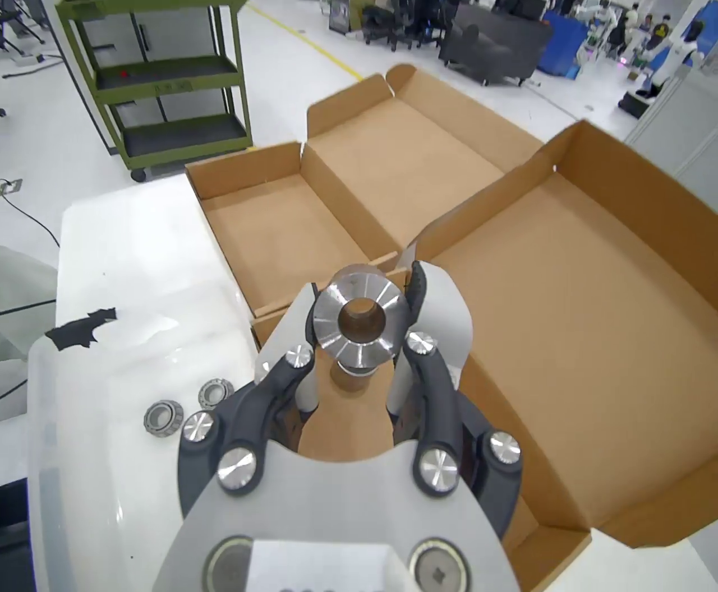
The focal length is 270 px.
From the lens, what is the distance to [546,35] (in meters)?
2.211

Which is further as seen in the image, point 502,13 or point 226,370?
point 502,13

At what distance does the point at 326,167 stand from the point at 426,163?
168mm

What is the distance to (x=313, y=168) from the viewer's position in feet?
1.619

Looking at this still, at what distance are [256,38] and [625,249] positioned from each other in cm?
380.3

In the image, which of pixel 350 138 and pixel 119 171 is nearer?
pixel 350 138

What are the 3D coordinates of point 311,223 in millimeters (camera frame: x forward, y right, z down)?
(466, -68, -110)

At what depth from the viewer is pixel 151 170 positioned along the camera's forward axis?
55.21 inches

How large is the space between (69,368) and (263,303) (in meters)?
0.244

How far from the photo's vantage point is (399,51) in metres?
2.936

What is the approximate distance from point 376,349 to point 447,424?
47mm

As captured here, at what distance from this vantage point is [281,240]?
44.1 centimetres

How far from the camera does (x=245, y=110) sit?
129.1 cm

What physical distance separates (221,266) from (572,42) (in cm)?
456.1

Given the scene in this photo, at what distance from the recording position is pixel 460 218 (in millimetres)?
296

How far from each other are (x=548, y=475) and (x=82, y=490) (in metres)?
0.456

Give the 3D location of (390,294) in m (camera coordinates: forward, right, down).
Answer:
(0.110, 0.016, 0.003)

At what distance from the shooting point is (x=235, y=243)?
43.4 cm

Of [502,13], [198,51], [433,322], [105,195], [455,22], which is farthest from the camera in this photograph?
[455,22]

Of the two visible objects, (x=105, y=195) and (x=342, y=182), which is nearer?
(x=342, y=182)

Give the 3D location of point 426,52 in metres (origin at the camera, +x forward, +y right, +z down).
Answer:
(3.055, 0.915, -2.826)

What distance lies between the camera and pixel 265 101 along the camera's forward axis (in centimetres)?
192.5

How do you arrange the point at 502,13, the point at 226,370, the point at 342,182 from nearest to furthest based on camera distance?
the point at 226,370
the point at 342,182
the point at 502,13
